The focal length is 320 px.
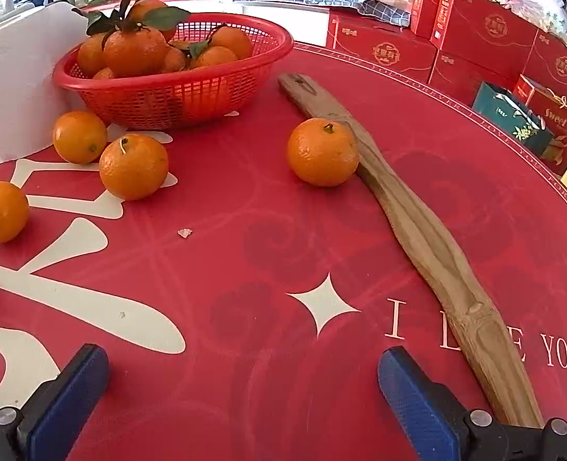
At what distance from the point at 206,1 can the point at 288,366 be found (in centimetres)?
159.8

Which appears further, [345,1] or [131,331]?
[345,1]

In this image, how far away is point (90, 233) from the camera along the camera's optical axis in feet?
0.457

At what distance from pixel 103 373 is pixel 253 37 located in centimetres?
26.1

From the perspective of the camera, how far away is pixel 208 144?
19.1 centimetres

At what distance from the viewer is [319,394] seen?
0.106 m

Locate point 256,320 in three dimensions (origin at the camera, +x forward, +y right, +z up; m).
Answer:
(0.122, -0.010, -0.035)

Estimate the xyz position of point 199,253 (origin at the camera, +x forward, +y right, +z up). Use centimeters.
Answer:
(13.9, -3.7, -1.0)

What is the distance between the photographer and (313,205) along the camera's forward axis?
0.165 metres

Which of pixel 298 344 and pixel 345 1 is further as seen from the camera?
pixel 345 1

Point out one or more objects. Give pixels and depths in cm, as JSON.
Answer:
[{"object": "red basket", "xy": [176, 76], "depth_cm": 14.5}, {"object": "long wooden stick", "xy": [424, 232], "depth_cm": 15.1}]

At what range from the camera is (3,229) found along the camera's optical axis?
0.116m

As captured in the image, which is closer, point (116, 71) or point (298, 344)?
point (298, 344)

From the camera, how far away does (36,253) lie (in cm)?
12.7

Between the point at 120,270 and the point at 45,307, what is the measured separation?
0.040m

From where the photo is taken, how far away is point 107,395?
0.307 feet

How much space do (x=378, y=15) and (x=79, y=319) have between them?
1527 mm

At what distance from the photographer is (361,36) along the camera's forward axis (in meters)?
1.064
